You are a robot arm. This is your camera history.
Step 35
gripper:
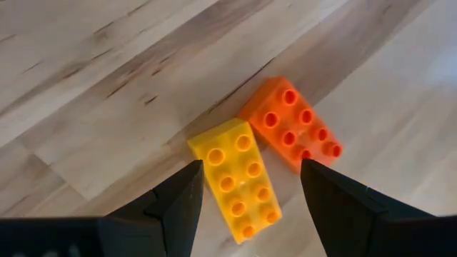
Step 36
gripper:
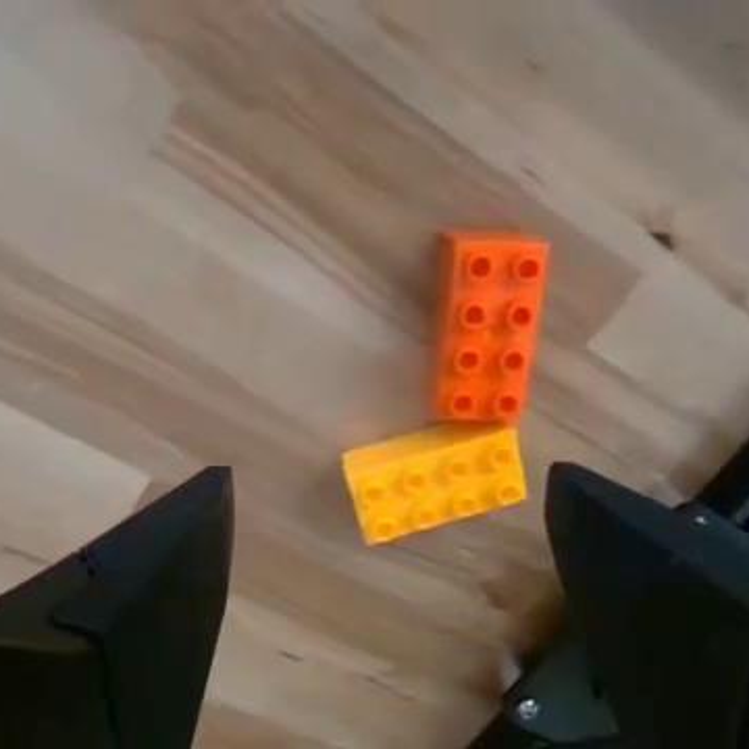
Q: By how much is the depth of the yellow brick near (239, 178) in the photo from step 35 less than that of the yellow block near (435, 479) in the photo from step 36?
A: 123 millimeters.
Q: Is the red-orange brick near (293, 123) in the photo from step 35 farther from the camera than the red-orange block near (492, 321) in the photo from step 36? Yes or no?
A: No.
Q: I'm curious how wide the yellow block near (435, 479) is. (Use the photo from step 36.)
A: About 36 millimeters.
